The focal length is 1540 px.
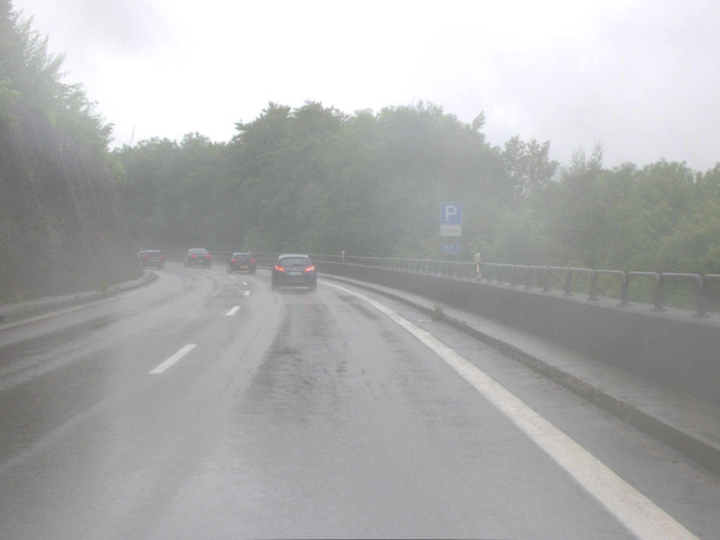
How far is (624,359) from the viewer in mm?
18253

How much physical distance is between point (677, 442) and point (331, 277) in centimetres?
4849

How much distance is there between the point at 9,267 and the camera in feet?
123

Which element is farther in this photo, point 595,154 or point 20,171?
point 595,154

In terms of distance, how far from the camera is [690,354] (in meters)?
14.6

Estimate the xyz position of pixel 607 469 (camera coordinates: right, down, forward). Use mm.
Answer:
(1735, 1390, 10799)

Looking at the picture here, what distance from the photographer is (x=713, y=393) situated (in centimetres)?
1382

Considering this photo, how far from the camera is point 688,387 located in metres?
14.8

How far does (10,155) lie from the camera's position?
1648 inches

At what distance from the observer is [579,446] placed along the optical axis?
12.1 m

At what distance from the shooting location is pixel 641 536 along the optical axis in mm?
8315

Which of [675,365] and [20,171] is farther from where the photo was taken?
[20,171]

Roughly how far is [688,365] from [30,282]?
2691 cm

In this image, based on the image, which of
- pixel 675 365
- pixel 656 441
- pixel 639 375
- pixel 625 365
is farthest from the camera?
pixel 625 365

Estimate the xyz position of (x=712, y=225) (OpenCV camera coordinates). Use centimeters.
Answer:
(1728, -219, 7554)

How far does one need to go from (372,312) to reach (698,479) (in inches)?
1290

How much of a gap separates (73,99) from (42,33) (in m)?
3.00

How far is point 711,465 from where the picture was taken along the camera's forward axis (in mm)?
10743

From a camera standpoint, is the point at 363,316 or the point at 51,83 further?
the point at 51,83

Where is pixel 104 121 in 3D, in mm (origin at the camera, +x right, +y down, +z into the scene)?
(-11027, -6371, 66514)

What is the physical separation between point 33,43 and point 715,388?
1740 inches

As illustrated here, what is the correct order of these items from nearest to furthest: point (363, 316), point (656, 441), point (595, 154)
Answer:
point (656, 441) → point (363, 316) → point (595, 154)

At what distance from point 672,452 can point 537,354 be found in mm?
9359
